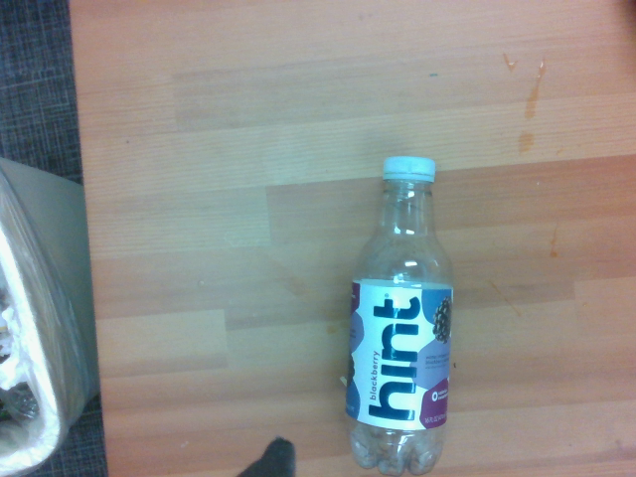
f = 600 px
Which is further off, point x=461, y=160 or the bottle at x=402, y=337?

point x=461, y=160

